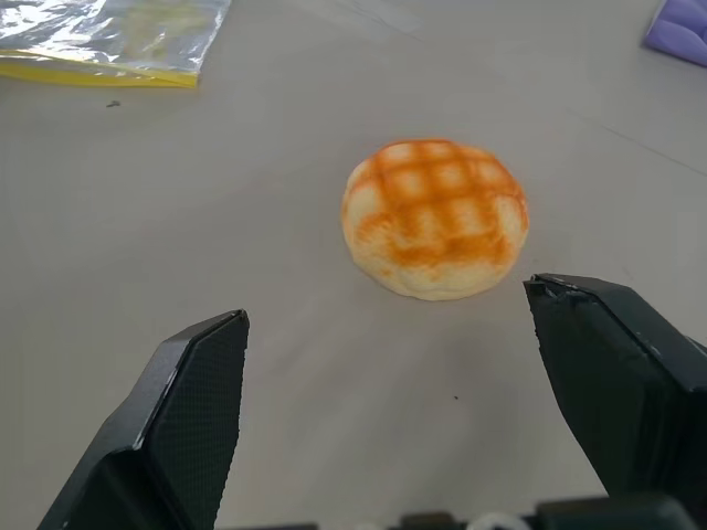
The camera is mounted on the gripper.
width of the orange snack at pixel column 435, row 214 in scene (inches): 3
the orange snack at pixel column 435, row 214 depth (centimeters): 18
